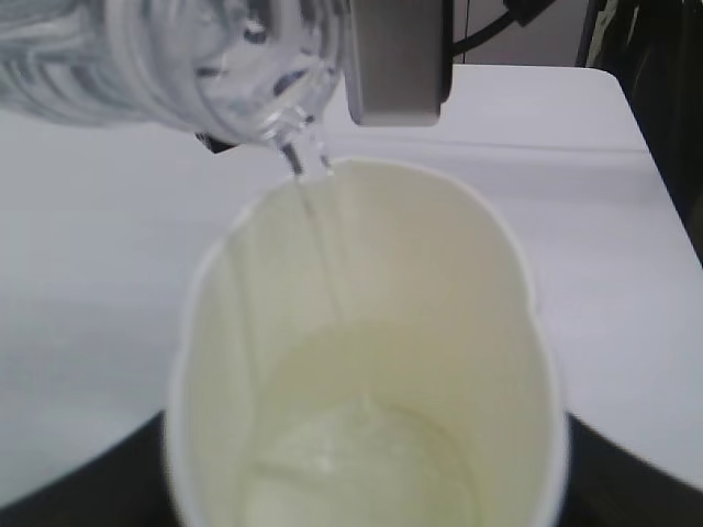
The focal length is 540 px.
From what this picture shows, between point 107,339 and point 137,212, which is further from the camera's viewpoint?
point 137,212

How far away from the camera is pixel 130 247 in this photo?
31.7 cm

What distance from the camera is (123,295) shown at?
284 millimetres

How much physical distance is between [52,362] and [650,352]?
0.271m

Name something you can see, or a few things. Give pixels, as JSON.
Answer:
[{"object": "cup", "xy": [361, 361]}]

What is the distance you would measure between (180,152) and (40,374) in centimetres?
20.7

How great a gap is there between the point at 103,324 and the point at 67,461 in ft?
0.241

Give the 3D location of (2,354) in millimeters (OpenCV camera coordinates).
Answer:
(-164, 51, 257)

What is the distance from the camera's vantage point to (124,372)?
24.5 cm

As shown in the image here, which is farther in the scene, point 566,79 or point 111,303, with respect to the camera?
point 566,79

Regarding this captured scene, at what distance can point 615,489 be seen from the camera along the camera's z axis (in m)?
0.068

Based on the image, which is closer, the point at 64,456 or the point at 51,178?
the point at 64,456

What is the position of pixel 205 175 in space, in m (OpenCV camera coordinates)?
(-0.102, -0.049, 0.379)

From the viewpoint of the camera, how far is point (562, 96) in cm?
46.0

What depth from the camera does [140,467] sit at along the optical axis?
0.075 metres

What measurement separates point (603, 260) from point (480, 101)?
213mm

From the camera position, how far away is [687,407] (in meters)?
0.219

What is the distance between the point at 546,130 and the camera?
1.353 ft
